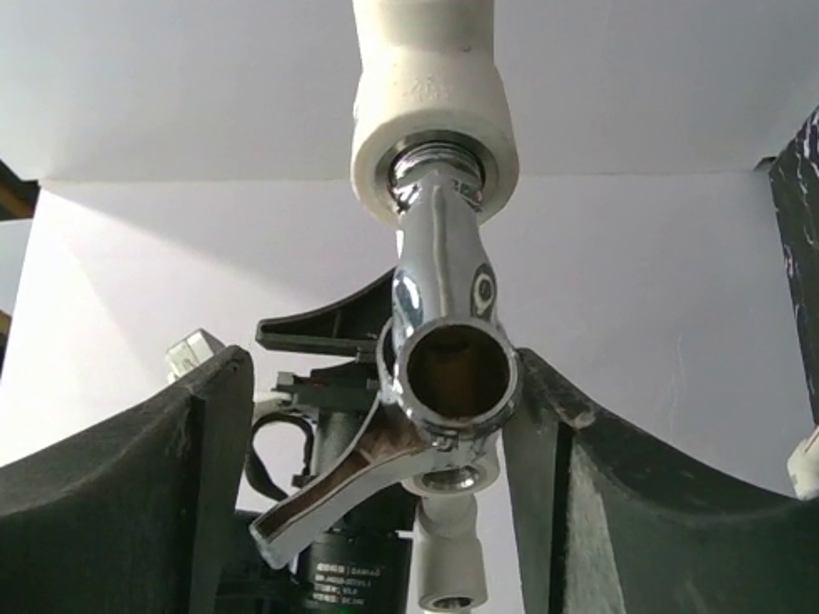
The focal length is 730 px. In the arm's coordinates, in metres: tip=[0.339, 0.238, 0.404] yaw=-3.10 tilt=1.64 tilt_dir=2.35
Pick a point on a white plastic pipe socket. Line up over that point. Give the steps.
White plastic pipe socket: at (432, 97)
Going straight down, the gripper lands: right of the image
Error right in the image: about 0.006 m (measured in the arm's xy plane; from this camera angle, the point appears left of the landing spot)
Error up in the image: about -0.055 m
Image right, in the arm's axes = (cos(yaw), sin(yaw)) = (cos(-3.10), sin(-3.10)) = (-0.999, -0.042)
Image up, in the arm's axes = (-sin(yaw), cos(yaw)) = (0.042, -0.999)
Move = error right * image right + error up * image up = 0.006 * (-0.999, -0.042) + (-0.055) * (0.042, -0.999) = (-0.008, 0.055) m
Goal = tip + move = (0.339, 0.238) + (-0.008, 0.055) = (0.331, 0.293) m
Distance to move = sqrt((-0.008)^2 + 0.055^2) = 0.056 m
Lined up before moving (within 0.02 m)? 0.056 >= 0.02, so no
